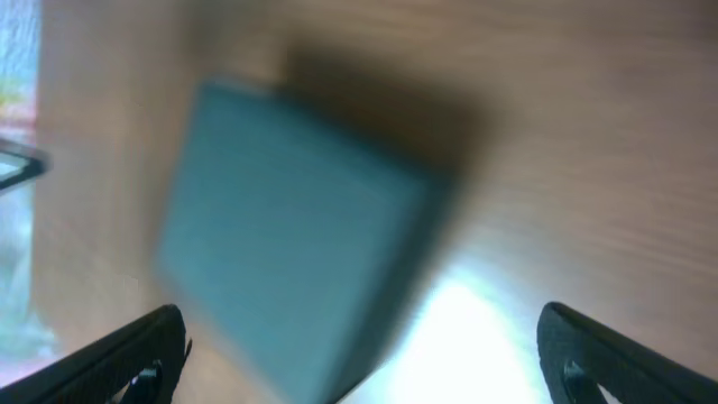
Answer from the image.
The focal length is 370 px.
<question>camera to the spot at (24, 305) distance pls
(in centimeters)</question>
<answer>Approximately 85.2 cm.</answer>
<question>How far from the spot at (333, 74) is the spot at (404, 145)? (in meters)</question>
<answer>Approximately 0.092 m.</answer>
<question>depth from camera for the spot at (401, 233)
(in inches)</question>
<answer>Approximately 7.5 in.</answer>
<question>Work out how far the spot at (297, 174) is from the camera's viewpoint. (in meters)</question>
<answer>Approximately 0.227 m.</answer>
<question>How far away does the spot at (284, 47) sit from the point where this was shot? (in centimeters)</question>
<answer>Approximately 34.1 cm.</answer>
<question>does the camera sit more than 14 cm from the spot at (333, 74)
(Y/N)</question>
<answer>Y.</answer>
